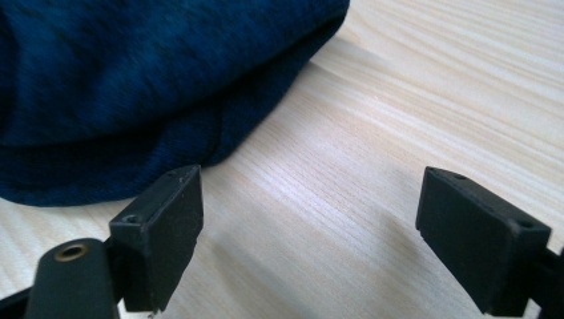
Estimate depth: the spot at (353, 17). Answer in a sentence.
In this image, the depth of the spot at (353, 17) is roughly 179 millimeters.
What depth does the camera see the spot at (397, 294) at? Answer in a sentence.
The spot at (397, 294) has a depth from the camera of 103 millimeters.
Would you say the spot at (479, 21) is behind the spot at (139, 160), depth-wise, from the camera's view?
Yes.
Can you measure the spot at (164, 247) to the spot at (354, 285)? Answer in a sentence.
The distance of the spot at (164, 247) from the spot at (354, 285) is about 70 millimeters.
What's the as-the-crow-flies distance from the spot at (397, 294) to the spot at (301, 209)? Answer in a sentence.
The spot at (397, 294) and the spot at (301, 209) are 46 millimeters apart.
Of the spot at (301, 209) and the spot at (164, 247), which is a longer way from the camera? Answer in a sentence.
Of the spot at (301, 209) and the spot at (164, 247), the one sitting further away is the spot at (301, 209).
